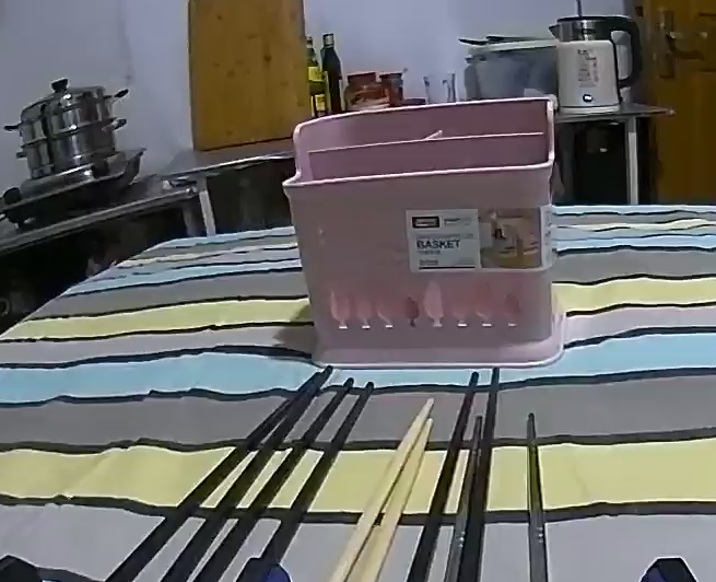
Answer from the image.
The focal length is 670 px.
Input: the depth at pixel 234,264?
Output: roughly 63.6 cm
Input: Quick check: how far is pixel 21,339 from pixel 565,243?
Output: roughly 47.8 cm
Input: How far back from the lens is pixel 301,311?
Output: roughly 48.8 cm
